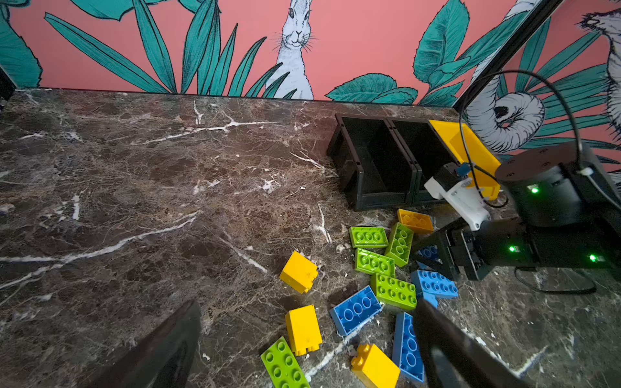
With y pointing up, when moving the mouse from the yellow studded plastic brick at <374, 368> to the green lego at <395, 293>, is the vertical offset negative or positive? positive
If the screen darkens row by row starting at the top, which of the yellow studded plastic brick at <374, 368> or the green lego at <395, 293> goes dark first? the green lego
